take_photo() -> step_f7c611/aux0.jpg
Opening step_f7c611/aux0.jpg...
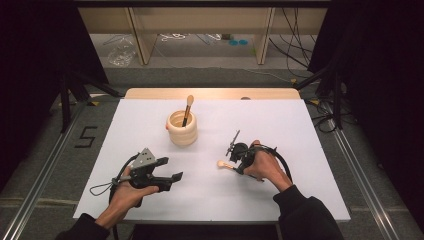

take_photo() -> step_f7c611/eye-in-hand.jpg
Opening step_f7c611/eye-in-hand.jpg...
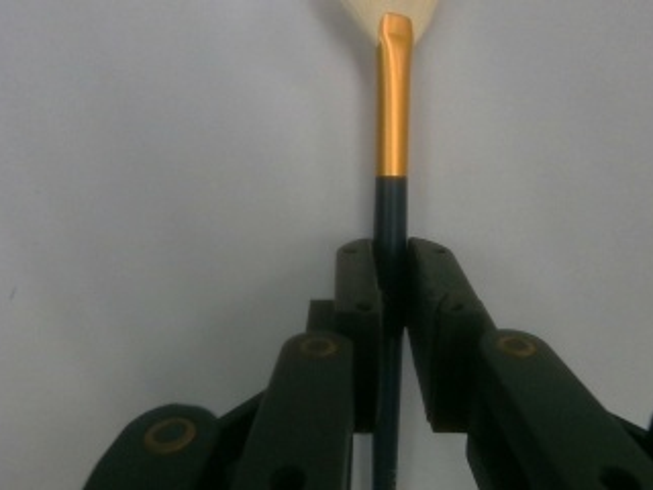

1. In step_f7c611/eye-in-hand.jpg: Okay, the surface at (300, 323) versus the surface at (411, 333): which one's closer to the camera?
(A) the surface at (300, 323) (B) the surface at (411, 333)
(B) the surface at (411, 333)
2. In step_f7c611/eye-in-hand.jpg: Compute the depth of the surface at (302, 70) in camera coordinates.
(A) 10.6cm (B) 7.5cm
(A) 10.6cm
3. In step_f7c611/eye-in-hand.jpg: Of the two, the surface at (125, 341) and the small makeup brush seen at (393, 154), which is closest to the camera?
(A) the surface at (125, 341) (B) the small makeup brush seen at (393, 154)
(B) the small makeup brush seen at (393, 154)
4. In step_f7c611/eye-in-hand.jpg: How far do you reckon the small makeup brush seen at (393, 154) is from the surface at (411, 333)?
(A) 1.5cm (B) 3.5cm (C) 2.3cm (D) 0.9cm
(B) 3.5cm
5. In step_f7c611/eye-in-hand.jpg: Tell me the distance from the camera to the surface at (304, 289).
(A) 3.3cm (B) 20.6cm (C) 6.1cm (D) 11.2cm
(D) 11.2cm
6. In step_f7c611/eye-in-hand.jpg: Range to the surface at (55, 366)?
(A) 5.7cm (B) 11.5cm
(B) 11.5cm
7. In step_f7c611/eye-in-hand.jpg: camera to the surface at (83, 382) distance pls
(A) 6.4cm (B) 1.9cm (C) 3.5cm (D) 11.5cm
(D) 11.5cm
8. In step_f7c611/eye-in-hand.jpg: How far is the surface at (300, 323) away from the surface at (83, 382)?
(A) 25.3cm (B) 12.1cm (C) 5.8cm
(C) 5.8cm
